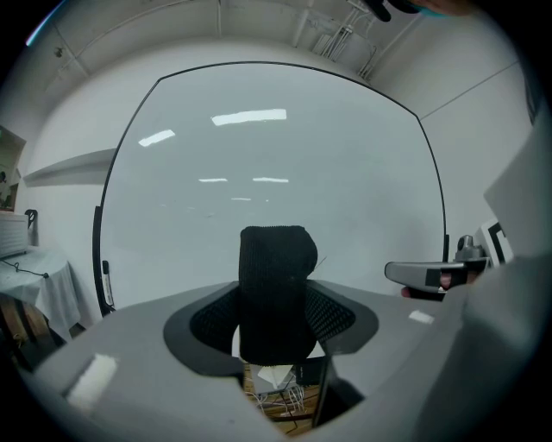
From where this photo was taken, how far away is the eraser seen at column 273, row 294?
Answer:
It's 82 mm away.
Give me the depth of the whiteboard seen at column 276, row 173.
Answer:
It's about 248 mm away.
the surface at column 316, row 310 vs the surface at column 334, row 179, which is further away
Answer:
The surface at column 334, row 179 is the more distant one.
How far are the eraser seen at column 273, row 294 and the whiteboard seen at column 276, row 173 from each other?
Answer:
~219 mm
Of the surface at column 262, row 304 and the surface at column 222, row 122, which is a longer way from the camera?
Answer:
The surface at column 222, row 122 lies farther out.
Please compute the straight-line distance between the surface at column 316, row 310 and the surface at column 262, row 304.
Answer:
Around 36 mm.
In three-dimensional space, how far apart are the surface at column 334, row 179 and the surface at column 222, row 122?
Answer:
Around 285 mm.
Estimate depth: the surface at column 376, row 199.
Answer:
That's 256 mm.
